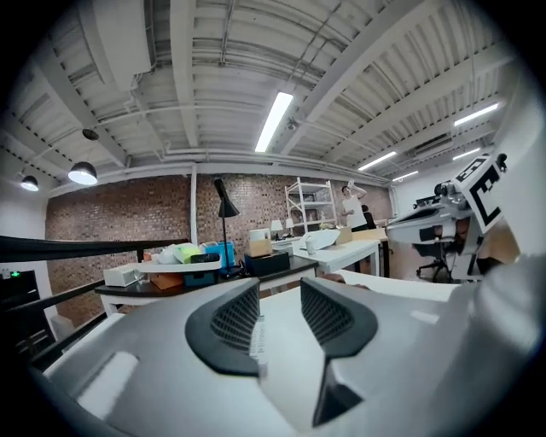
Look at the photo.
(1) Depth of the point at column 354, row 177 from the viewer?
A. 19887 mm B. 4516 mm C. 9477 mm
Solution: B.
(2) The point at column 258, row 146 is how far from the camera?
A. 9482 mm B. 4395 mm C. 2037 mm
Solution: C.
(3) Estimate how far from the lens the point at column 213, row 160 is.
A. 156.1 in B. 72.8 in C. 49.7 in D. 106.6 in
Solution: D.
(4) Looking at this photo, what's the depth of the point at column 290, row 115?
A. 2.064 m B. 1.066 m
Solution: A.
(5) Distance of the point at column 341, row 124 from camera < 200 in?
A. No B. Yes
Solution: B.
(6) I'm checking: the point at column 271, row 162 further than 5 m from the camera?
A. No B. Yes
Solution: A.
